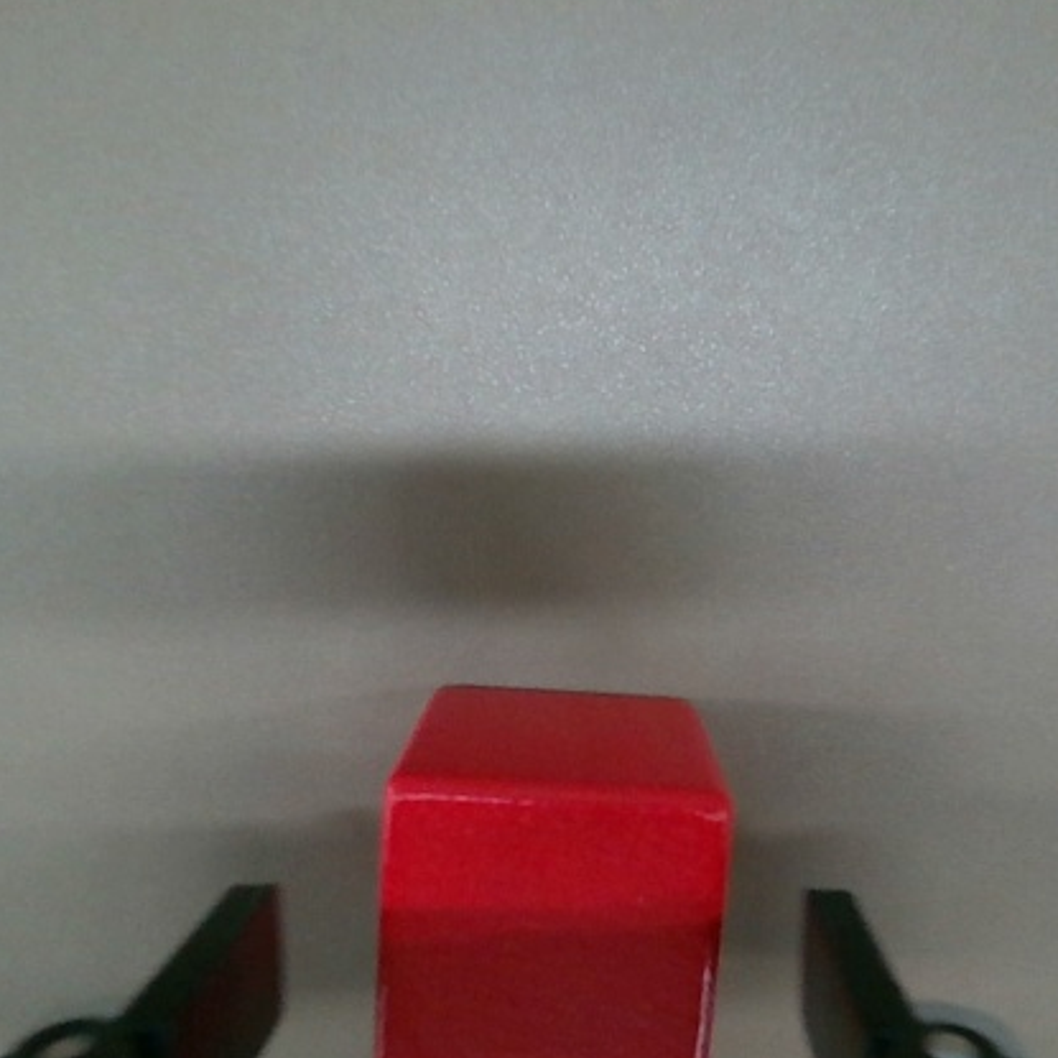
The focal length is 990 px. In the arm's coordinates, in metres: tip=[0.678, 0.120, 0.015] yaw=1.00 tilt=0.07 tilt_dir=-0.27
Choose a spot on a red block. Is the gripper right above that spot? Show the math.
Red block: at (557, 891)
Where the gripper would land: (542, 920)
Gap right in the image ~ 0.004 m
Gap up in the image ~ 0.017 m
Image right, in the arm's axes = (cos(yaw), sin(yaw)) = (cos(1.00), sin(1.00)) = (0.540, 0.841)
Image up, in the arm's axes = (-sin(yaw), cos(yaw)) = (-0.841, 0.540)
Move = gap right * image right + gap up * image up = 0.004 * (0.540, 0.841) + 0.017 * (-0.841, 0.540) = (-0.012, 0.013) m
Goal = tip + move = (0.678, 0.120) + (-0.012, 0.013) = (0.666, 0.133) m
Length of the move = sqrt((-0.012)**2 + 0.013**2) = 0.018 m
Lined up (within 0.02 m)? 0.018 < 0.02, so yes
